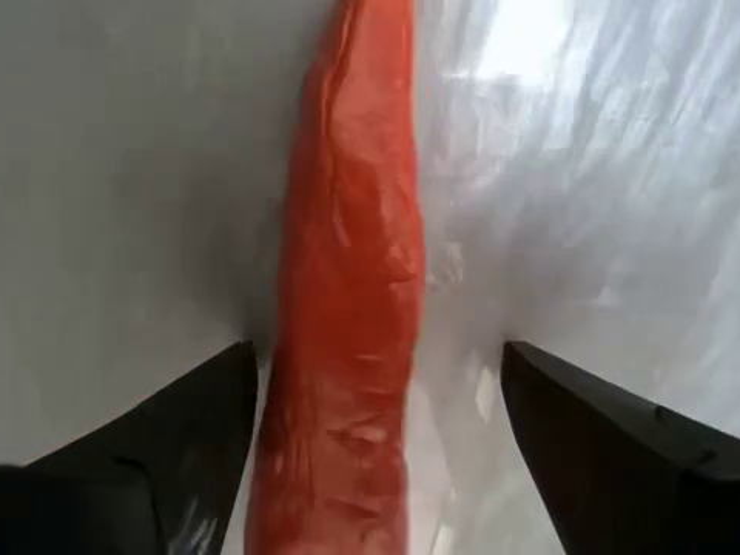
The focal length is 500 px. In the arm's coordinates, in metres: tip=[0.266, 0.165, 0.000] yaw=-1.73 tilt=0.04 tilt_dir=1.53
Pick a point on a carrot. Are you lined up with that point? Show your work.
Carrot: at (350, 293)
Spot straight below the gripper: (377, 364)
Gap right in the image ~ -0.005 m
Gap up in the image ~ 0.020 m
Image right, in the arm's axes = (cos(yaw), sin(yaw)) = (cos(-1.73), sin(-1.73)) = (-0.159, -0.987)
Image up, in the arm's axes = (-sin(yaw), cos(yaw)) = (0.987, -0.159)
Move = gap right * image right + gap up * image up = -0.005 * (-0.159, -0.987) + 0.020 * (0.987, -0.159) = (0.021, 0.002) m
Goal = tip + move = (0.266, 0.165) + (0.021, 0.002) = (0.287, 0.167) m
Distance to move = sqrt(0.021**2 + 0.002**2) = 0.021 m
Lined up (within 0.02 m)? 0.021 >= 0.02, so no
